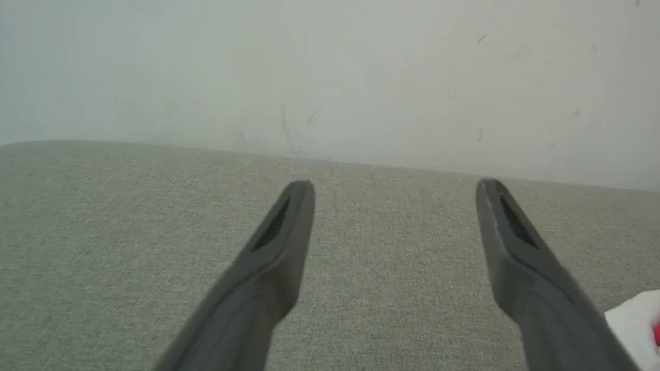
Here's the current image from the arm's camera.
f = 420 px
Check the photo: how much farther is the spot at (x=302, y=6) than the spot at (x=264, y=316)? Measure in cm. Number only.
40.1

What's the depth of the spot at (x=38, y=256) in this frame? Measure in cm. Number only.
30.7

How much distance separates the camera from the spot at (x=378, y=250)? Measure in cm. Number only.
30.4

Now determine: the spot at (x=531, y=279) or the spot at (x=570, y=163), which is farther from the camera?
spot at (x=570, y=163)

